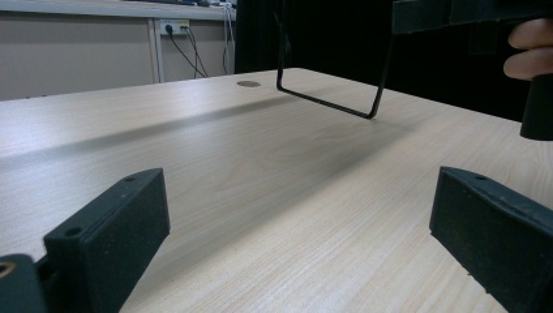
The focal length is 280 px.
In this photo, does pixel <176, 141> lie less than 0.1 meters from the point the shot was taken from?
nope
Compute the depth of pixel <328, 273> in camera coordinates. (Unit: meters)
0.172 meters
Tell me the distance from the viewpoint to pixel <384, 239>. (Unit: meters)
0.202 meters
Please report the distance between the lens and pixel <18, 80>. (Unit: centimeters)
124.1 centimeters
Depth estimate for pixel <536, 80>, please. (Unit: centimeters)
19.5 centimeters
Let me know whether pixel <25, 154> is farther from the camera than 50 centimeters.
nope
